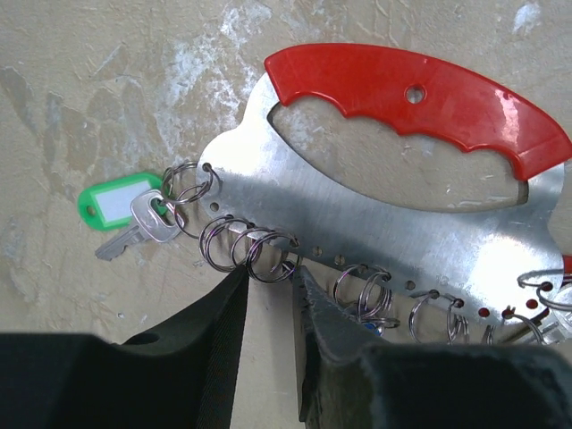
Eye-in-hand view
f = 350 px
What is the lateral distance, with direction, from the gripper tips to the key at pixel (147, 225)? Answer: left by 2.3 inches
